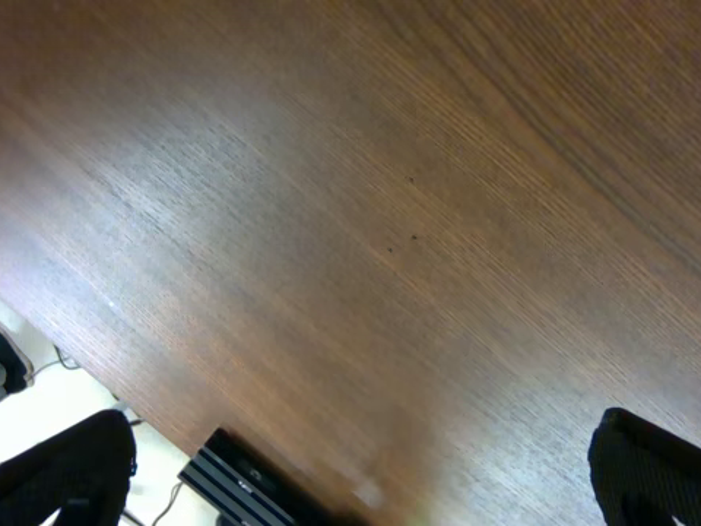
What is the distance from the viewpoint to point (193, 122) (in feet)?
0.956

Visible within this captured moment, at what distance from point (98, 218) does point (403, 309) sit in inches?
9.08

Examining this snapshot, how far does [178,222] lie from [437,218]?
17.6 centimetres

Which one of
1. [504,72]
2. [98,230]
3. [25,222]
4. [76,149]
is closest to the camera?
[504,72]

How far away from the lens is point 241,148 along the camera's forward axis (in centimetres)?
28.7

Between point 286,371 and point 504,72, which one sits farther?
point 286,371

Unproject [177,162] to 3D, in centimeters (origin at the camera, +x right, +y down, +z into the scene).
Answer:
(-11.0, -6.4, 30.6)

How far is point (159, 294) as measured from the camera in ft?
1.172

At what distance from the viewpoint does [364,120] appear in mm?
255

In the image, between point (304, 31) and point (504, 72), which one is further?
point (304, 31)

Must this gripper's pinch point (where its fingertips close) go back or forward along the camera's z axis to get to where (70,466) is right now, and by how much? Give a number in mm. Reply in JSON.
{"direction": "back", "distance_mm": 18}

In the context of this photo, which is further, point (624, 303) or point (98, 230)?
point (98, 230)

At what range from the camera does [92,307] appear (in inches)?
15.32

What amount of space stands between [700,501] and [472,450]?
0.269 meters

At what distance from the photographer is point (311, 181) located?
0.279m

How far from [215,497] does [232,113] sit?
11.85 inches

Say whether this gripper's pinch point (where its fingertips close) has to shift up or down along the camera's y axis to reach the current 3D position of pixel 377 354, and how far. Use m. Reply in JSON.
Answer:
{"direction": "down", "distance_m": 0.026}

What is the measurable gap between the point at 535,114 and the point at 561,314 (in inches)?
4.29

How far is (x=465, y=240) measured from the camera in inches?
10.23

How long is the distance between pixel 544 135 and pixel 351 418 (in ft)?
0.745

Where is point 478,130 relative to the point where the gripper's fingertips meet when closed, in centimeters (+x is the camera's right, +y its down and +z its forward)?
(6.1, -10.1, 14.1)

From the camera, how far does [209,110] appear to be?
0.284 meters

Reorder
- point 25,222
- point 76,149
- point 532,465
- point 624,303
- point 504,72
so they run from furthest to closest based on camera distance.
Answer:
1. point 25,222
2. point 76,149
3. point 532,465
4. point 624,303
5. point 504,72

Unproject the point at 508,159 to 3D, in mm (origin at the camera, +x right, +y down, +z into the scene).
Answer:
(80, -52, 236)

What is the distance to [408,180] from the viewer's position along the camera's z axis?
10.18 inches

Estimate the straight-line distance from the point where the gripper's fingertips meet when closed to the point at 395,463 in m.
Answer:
0.273

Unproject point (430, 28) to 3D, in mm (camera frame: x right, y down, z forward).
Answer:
(38, -113, 226)
